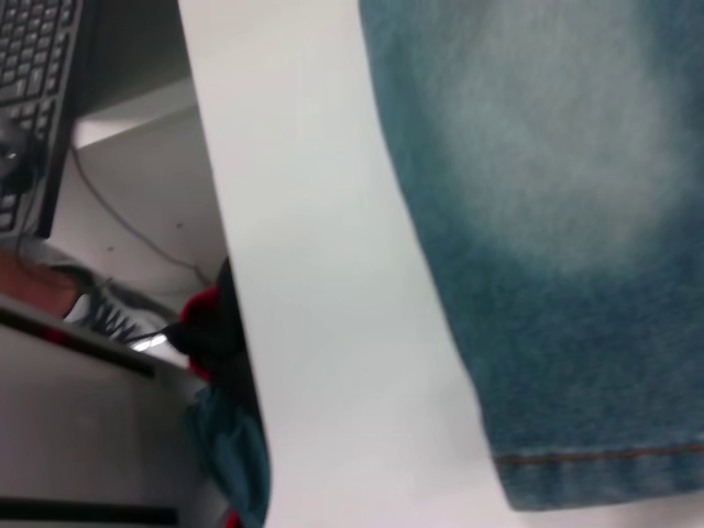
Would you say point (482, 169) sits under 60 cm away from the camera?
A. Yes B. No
A.
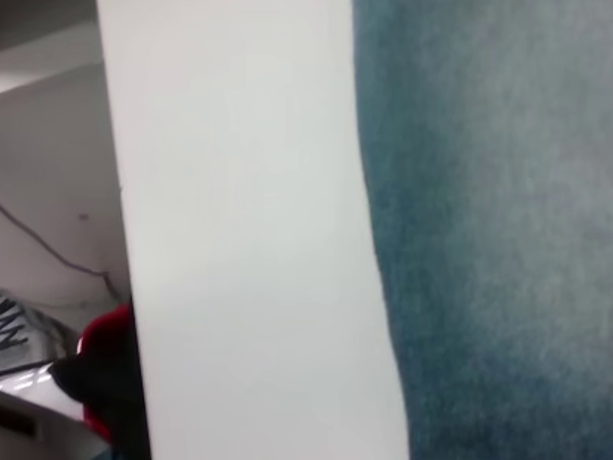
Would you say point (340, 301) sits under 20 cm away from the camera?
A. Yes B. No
B.
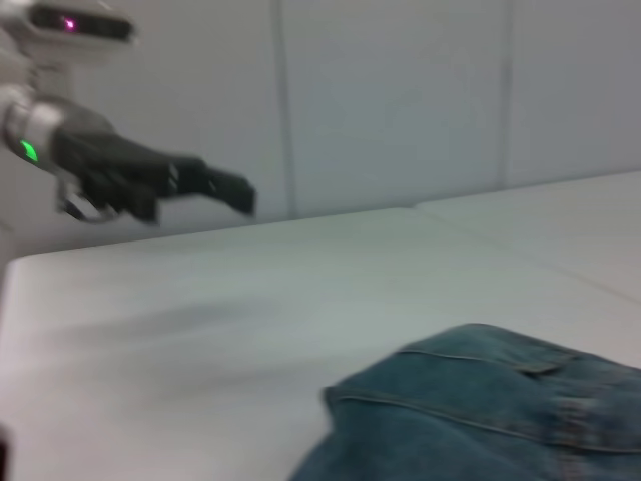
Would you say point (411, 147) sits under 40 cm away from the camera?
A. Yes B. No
B.
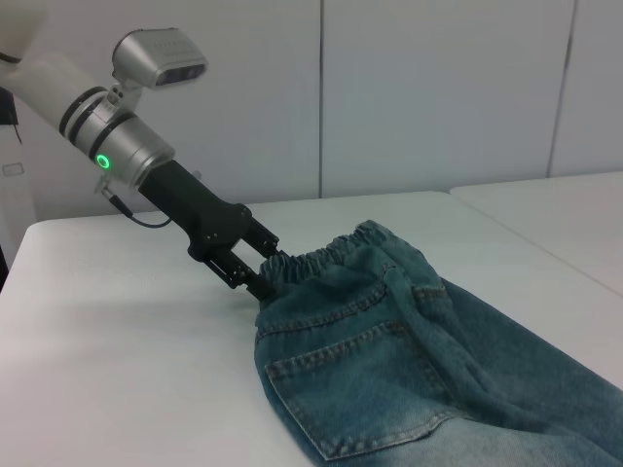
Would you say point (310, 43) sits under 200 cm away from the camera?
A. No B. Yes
B.
